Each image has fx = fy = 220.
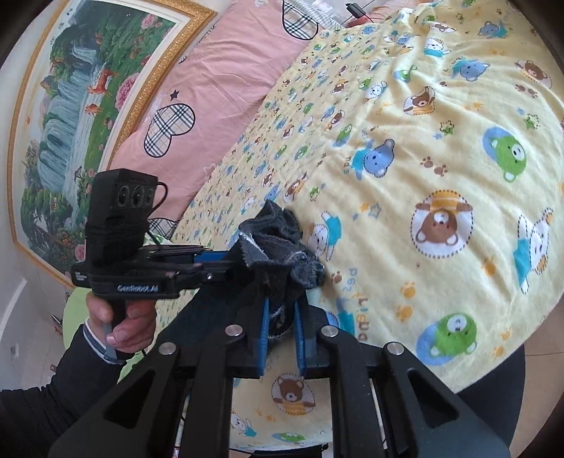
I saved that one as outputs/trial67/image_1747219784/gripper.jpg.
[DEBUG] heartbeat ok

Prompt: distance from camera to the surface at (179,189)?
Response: 680mm

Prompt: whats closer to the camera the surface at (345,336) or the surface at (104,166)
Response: The surface at (345,336)

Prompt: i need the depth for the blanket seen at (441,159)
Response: 83mm

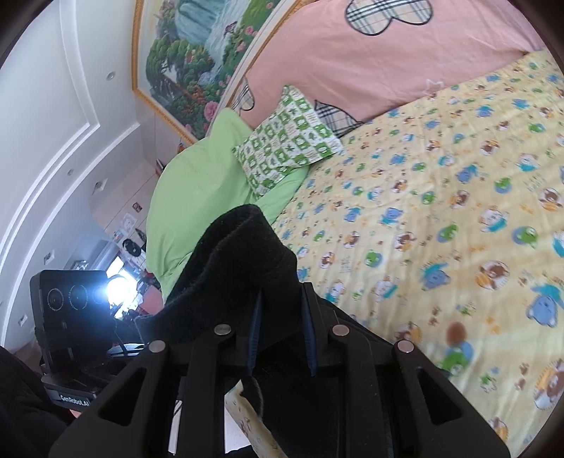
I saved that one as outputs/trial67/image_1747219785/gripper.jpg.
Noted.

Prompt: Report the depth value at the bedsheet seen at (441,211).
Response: 199mm

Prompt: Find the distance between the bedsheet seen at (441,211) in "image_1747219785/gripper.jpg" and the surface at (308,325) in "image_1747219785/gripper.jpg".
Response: 218mm

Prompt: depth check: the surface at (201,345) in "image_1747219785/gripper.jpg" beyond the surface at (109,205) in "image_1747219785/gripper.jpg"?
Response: No

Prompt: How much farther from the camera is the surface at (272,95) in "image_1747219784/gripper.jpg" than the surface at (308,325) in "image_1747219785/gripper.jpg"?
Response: 459mm

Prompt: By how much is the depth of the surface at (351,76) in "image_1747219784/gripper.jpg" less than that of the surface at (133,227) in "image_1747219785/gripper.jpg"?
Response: 2215mm

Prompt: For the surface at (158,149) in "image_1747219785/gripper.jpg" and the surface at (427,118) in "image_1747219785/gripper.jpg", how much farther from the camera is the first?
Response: 1723mm

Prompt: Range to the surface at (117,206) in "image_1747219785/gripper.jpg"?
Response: 2281mm

